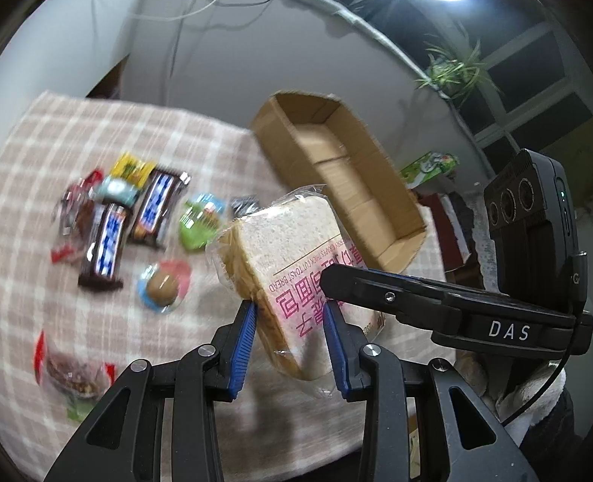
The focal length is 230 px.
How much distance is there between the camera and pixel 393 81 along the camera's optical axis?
535 mm

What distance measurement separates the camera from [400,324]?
0.299m

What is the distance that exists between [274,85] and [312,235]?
0.628 metres

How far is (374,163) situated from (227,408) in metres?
0.380

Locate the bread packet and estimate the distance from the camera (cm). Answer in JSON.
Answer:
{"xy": [295, 259], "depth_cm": 11.9}

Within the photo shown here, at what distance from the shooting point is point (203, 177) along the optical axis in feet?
0.728

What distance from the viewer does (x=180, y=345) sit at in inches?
6.25

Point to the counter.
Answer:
(38, 146)

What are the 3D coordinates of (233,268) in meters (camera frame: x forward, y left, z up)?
(0.113, 0.031, -0.014)

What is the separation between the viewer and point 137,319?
0.483 feet

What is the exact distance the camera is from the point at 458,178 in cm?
95.4

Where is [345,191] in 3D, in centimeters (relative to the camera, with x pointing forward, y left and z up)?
(33.1, -7.2, 7.3)

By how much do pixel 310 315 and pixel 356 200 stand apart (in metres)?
0.256

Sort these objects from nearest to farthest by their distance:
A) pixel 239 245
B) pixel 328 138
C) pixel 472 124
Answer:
pixel 239 245 → pixel 328 138 → pixel 472 124

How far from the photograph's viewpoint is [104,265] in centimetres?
13.1

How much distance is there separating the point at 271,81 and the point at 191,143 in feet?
1.568

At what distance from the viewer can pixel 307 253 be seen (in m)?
0.124

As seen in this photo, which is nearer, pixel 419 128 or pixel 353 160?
pixel 353 160

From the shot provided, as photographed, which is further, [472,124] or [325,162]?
[472,124]
